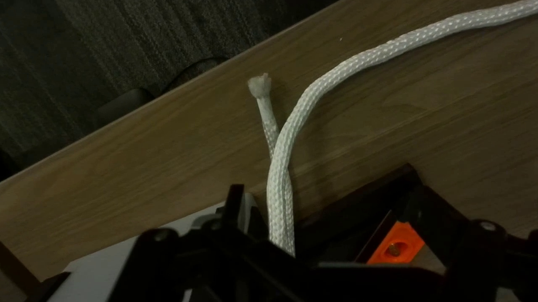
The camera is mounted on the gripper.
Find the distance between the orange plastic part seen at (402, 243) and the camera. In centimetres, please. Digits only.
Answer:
29.6
